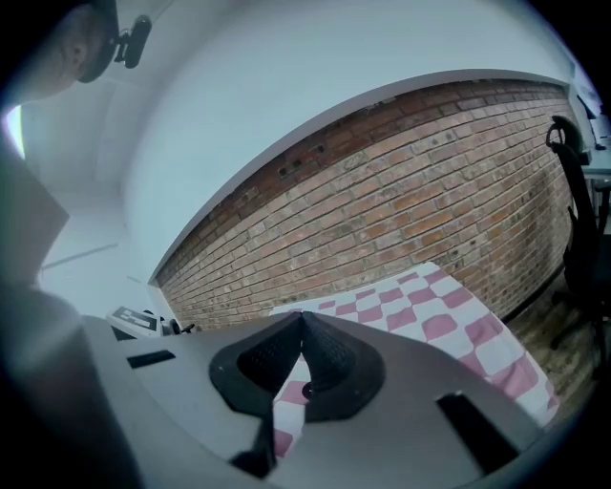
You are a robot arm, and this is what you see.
Say the depth of the surface at x=323, y=310.
around 22.5 in

Estimate the camera's range to the surface at x=404, y=184.
around 18.8 in

So how far is the surface at x=192, y=145 from the surface at x=404, y=184?
around 41.5 in

Give the depth of the surface at x=192, y=145 relative to the camera.
around 23.0 in

